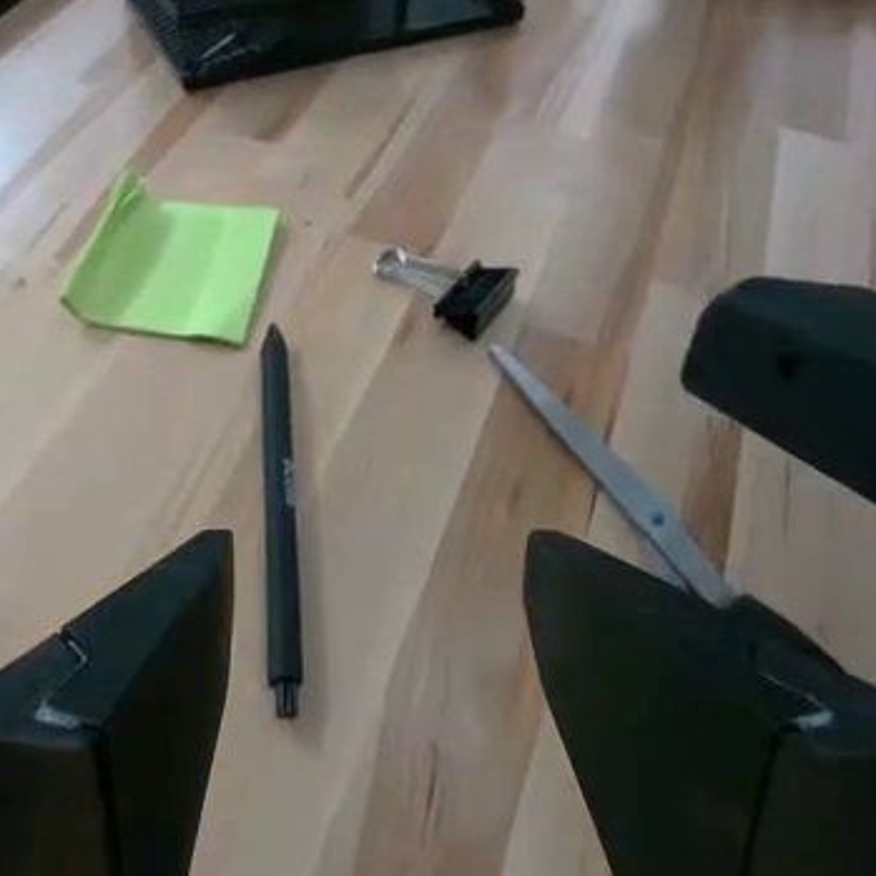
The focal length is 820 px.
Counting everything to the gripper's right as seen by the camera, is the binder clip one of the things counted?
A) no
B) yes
B
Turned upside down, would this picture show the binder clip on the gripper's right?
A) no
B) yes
A
